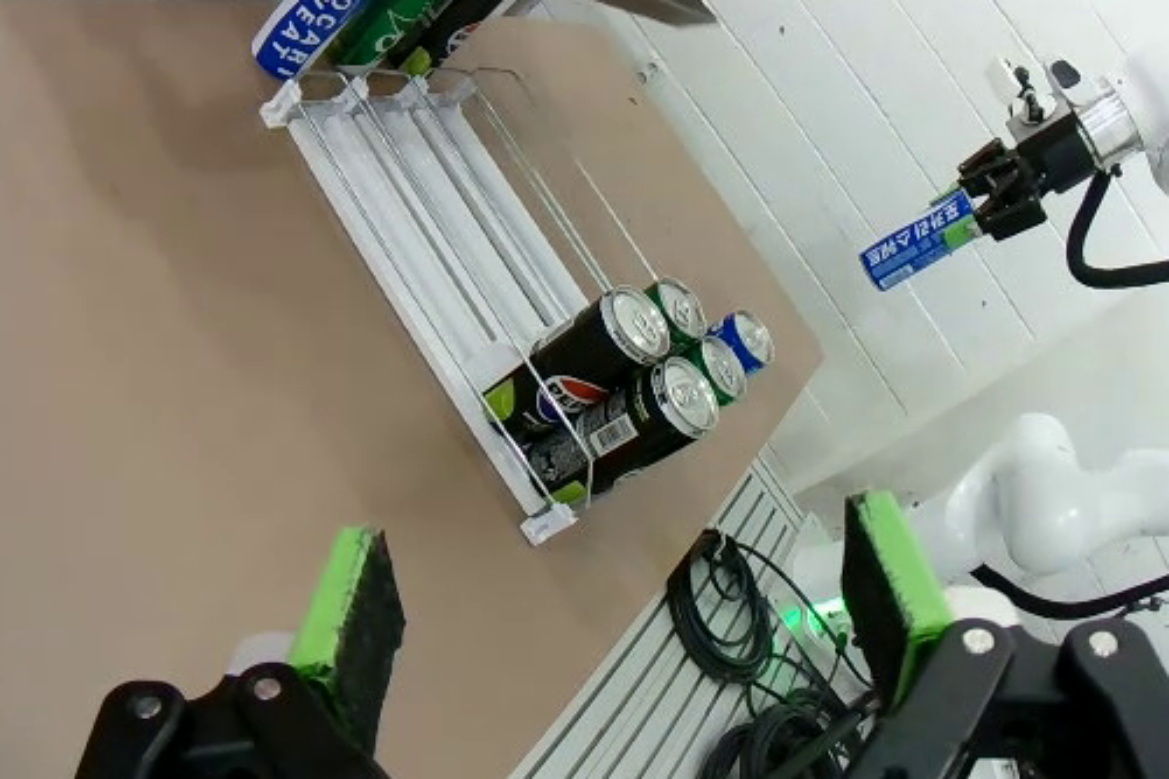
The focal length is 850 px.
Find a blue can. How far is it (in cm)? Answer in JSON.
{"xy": [743, 332], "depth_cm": 66.9}
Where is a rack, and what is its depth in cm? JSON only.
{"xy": [467, 239], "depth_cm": 68.7}
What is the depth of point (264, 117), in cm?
58.3
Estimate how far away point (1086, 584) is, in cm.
196.1
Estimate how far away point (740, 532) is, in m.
1.030
